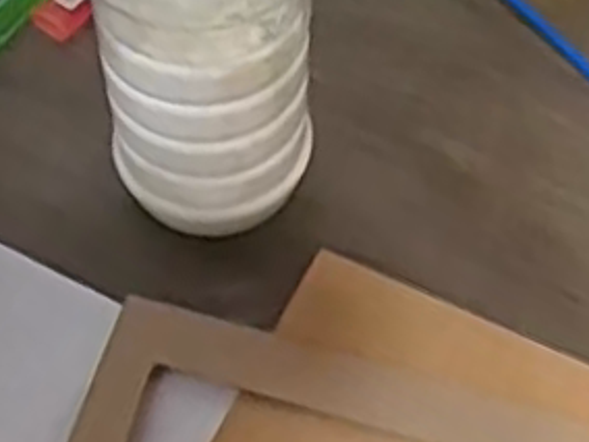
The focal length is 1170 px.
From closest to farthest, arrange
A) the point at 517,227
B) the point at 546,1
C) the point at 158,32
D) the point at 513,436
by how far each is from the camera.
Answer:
the point at 158,32 → the point at 513,436 → the point at 517,227 → the point at 546,1

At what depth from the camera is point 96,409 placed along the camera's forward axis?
16.62 inches

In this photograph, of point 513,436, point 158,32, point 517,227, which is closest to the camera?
point 158,32

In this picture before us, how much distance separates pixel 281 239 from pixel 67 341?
9.7cm

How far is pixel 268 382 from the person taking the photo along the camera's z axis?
437 millimetres

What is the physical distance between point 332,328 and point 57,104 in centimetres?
16.4

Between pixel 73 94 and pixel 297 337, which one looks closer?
pixel 297 337

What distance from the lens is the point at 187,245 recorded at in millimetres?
482

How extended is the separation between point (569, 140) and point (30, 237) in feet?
0.759

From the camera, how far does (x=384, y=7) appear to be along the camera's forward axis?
21.64 inches

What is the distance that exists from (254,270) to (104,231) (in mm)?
67

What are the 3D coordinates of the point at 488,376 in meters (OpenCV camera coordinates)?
(0.069, 0.056, 0.441)

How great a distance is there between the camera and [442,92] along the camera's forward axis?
1.712 feet

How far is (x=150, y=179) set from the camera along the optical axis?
1.437 ft

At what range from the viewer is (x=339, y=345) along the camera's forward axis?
447 millimetres

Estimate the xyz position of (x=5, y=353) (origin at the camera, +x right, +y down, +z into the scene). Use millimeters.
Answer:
(-108, 50, 434)

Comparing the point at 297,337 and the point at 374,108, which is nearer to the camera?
the point at 297,337

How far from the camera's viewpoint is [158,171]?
430 mm

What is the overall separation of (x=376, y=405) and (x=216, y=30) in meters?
0.150

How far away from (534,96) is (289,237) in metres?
0.130

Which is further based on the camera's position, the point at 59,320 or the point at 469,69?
the point at 469,69

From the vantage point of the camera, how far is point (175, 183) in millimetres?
432

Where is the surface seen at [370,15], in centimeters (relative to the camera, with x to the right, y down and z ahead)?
(3.5, -9.6, 54.7)
